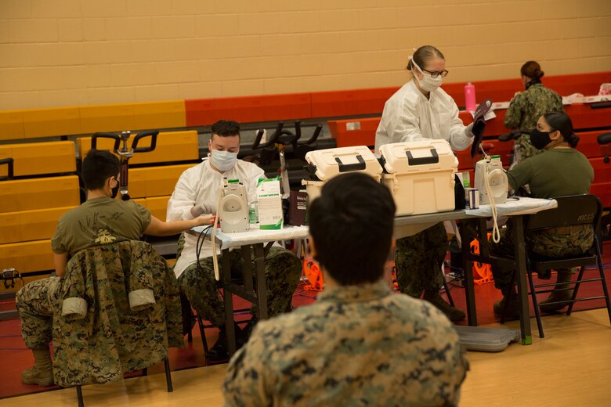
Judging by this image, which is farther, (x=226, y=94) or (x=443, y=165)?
(x=226, y=94)

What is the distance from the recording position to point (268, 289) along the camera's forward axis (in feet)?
26.2

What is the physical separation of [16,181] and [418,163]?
16.5 feet

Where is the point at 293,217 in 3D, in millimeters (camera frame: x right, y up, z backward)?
(-62, -71, -7555)

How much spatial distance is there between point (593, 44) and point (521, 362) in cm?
861

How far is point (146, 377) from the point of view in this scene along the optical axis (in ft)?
25.1

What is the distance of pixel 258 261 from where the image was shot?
7.13 metres

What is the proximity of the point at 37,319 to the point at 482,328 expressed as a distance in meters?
2.51

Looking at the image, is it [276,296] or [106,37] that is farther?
[106,37]

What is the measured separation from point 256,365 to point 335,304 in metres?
0.20

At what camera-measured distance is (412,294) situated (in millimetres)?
8876

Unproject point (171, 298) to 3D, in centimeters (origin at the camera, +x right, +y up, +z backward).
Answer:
(-66, -47, -727)

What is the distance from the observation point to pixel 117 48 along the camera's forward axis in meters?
12.9

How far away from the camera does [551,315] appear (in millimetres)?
9019

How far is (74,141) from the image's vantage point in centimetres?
1240

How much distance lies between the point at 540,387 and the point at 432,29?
825cm

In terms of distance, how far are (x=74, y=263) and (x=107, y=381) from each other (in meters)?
0.56

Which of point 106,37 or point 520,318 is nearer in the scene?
point 520,318

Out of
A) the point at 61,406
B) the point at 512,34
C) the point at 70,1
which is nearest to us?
the point at 61,406

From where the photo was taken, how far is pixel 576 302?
9.46 meters

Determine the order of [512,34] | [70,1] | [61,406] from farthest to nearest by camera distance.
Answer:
[512,34], [70,1], [61,406]

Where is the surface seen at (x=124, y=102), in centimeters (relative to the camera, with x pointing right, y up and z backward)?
(-161, 90, -1299)

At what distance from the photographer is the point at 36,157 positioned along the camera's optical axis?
11737 millimetres
